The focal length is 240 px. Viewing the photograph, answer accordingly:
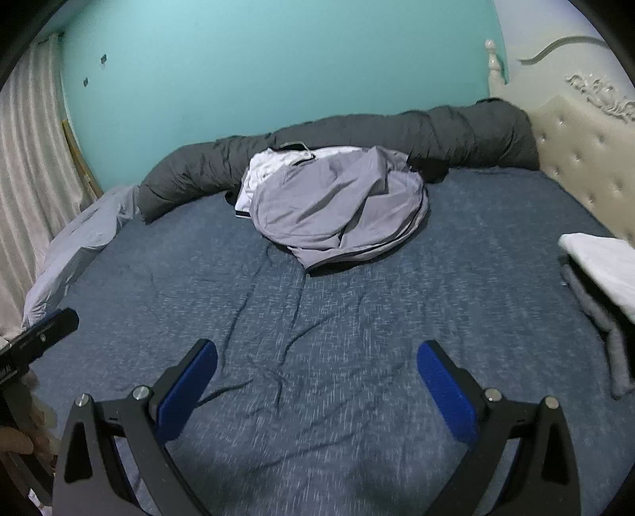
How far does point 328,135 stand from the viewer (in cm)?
80.6

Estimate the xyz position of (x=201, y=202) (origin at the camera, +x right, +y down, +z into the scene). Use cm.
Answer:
(-48.6, -29.4, 89.7)

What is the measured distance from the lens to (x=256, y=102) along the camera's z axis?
95.1cm

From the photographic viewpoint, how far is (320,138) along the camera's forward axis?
2.659 feet

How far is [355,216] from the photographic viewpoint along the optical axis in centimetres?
51.6

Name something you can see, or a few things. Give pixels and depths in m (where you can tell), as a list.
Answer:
- cream tufted headboard (587, 147)
- grey garment (337, 206): 0.537 m
- rolled dark grey duvet (357, 131): 0.777 m
- pale grey pillow (76, 246)

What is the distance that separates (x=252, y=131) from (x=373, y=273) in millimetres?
1041

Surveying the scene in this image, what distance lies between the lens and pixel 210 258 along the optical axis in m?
0.587

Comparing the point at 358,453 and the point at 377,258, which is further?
the point at 377,258

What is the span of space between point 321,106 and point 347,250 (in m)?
0.881

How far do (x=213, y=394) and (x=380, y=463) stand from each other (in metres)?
0.256

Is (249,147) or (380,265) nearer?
(380,265)

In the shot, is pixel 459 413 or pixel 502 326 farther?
pixel 502 326

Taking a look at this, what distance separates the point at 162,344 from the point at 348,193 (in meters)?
0.521

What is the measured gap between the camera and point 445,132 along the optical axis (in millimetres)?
657

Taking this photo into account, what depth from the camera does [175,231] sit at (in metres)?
0.779

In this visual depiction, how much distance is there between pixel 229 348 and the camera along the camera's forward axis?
37.9 cm

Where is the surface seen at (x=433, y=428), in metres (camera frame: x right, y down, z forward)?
(0.138, 0.187, 0.225)
